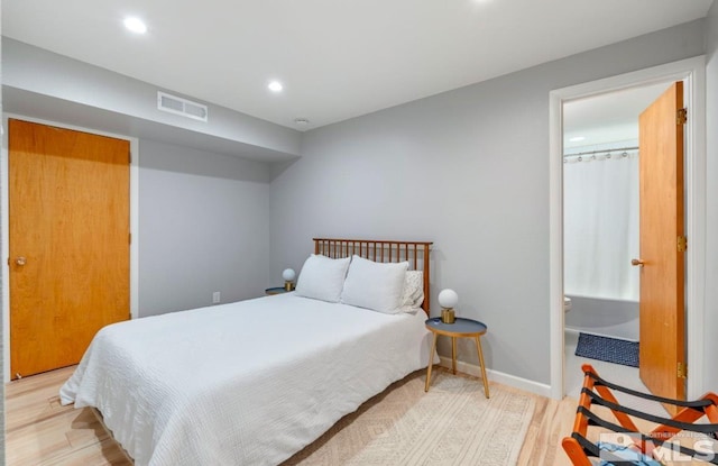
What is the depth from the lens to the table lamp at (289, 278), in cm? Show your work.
Edge pixels: (288, 268), (288, 291)
Real size across the view ≈ 25.8 cm
Apparent size = 291 − 268 = 23 px
Focal length ≈ 380 px
Depth = focal length × real size ÷ apparent size = 380 × 25.8 ÷ 23 = 426.3 cm
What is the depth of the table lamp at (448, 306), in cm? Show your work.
Edge pixels: (447, 288), (447, 323)
Real size across the view ≈ 28.1 cm
Apparent size = 323 − 288 = 35 px
Depth = focal length × real size ÷ apparent size = 380 × 28.1 ÷ 35 = 305.1 cm
